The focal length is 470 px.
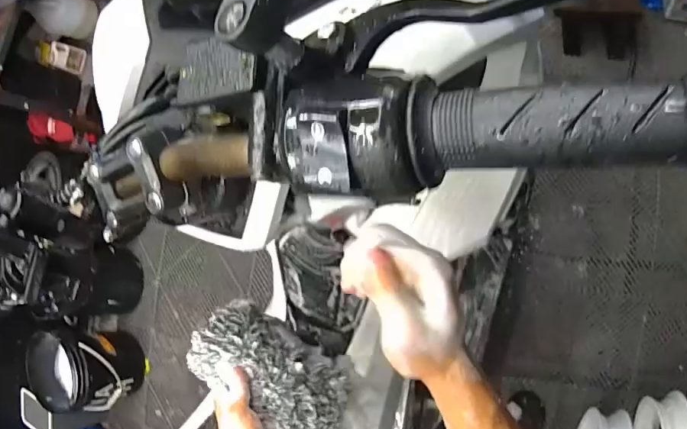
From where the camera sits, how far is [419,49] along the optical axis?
0.304m

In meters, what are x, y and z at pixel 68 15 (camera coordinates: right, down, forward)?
(-0.972, -0.728, 1.379)

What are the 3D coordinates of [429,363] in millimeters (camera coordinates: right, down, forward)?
(63, 106, 322)

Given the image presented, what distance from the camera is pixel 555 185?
118.8 centimetres

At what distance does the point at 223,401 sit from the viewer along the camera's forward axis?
0.476 meters

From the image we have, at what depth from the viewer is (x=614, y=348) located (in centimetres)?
110.8

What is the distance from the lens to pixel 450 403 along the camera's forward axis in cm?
33.9

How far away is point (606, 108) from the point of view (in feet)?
0.457

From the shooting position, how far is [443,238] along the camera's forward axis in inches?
24.00

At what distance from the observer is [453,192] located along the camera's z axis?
0.590 metres

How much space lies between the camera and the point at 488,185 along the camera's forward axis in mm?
581
